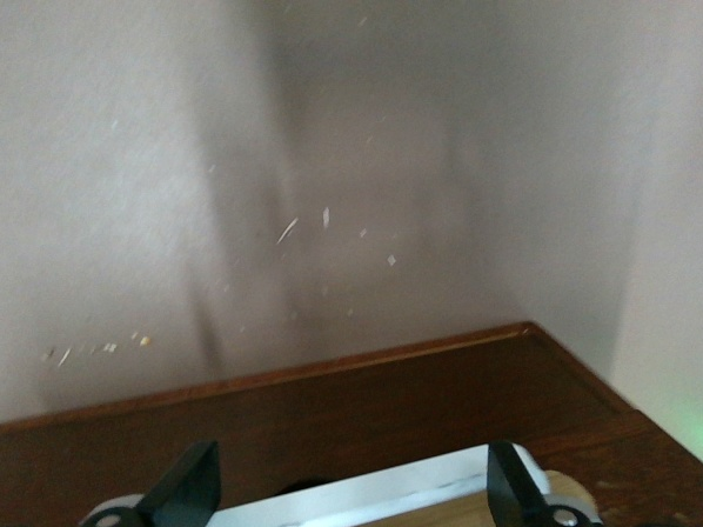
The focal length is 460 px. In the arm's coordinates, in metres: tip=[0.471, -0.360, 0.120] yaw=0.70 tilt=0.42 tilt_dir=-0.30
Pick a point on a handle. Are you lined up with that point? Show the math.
Handle: pixel (401, 486)
Where the gripper would land: (312, 301)
Error right in the picture ≈ 0.016 m
Error up in the picture ≈ -0.009 m
Picture right, in the arm's axes = (cos(yaw), sin(yaw)) = (cos(0.70), sin(0.70)) = (0.765, 0.644)
Picture up, in the arm's axes = (-sin(yaw), cos(yaw)) = (-0.644, 0.765)
Move = error right × picture right + error up × picture up = 0.016 × (0.765, 0.644) + (-0.009) × (-0.644, 0.765) = (0.018, 0.003) m
Target = tip + move = (0.471, -0.360) + (0.018, 0.003) = (0.489, -0.357) m
Distance to move = √(0.018² + 0.003²) = 0.018 m
Lined up (within 0.02 m)? 0.018 < 0.02, so yes
